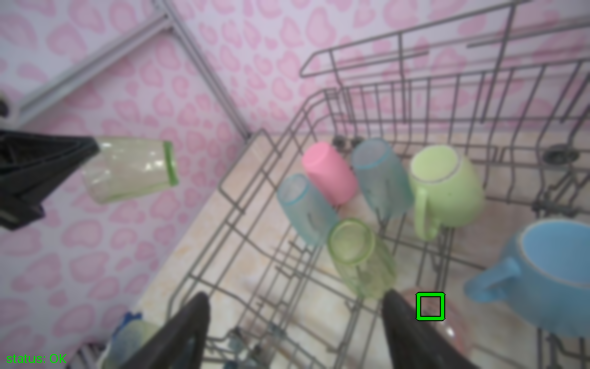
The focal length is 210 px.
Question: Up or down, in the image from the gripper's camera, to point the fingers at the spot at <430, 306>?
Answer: In the wrist camera frame, the gripper points at the spot at <430, 306> by going down.

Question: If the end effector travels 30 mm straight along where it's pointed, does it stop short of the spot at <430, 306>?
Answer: Yes

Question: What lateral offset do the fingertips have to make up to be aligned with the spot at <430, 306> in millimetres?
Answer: With respect to the gripper tips, the lateral displacement of the spot at <430, 306> is 126 mm right.

